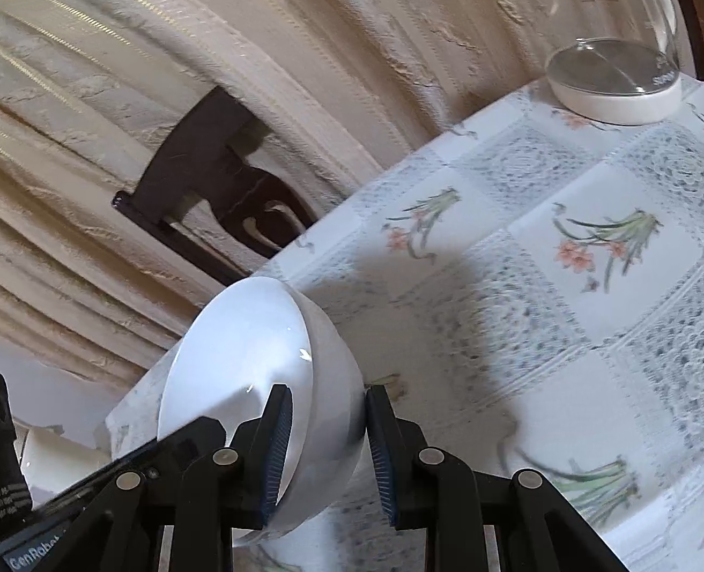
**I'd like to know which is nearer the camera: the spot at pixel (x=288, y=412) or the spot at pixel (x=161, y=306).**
That's the spot at pixel (x=288, y=412).

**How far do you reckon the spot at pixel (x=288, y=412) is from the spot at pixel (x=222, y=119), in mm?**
Somewhere around 532 mm.

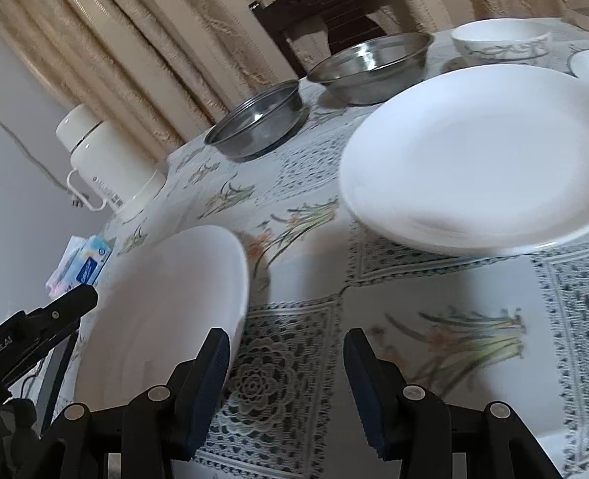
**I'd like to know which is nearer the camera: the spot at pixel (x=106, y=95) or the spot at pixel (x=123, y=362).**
That's the spot at pixel (x=123, y=362).

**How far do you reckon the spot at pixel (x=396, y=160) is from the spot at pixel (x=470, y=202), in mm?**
Somewhere around 74 mm.

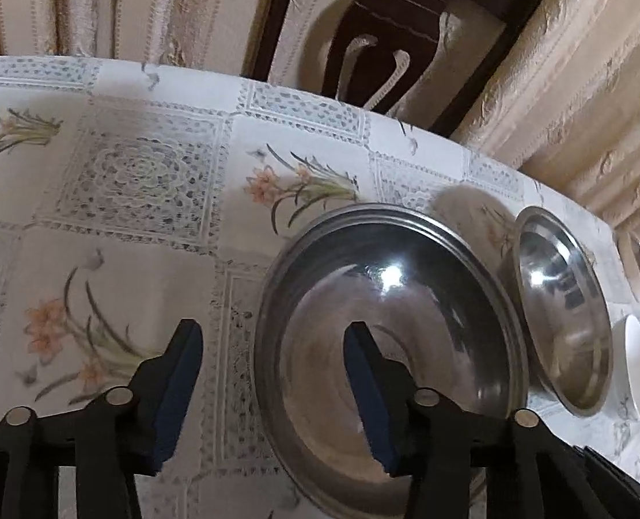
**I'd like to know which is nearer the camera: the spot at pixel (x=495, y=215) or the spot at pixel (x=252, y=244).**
That's the spot at pixel (x=252, y=244).

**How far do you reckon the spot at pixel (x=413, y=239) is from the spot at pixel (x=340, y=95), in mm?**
Somewhere around 462 mm.

